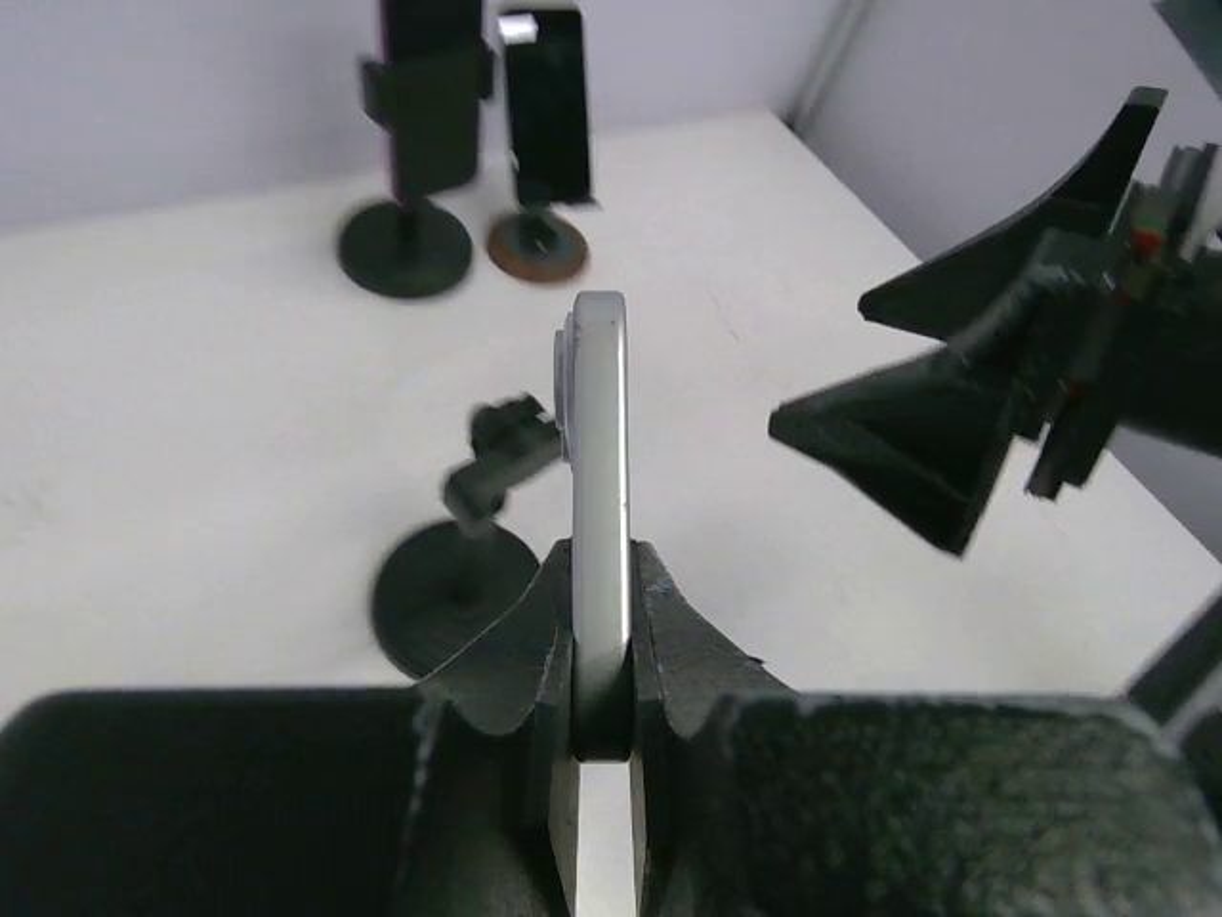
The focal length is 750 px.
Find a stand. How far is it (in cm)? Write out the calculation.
Location: (537, 247)
Edges: (487, 247), (587, 247)
Size in the image = 587 - 487 = 100 px
Actual size: about 8.9 cm
Depth = focal length * actual size / size in the image = 750 * 8.9 / 100 = 66.8 cm
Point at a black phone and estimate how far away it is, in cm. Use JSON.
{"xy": [541, 37], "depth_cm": 55.3}
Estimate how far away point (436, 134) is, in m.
0.491
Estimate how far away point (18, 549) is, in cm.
42.7
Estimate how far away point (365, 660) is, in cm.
44.4
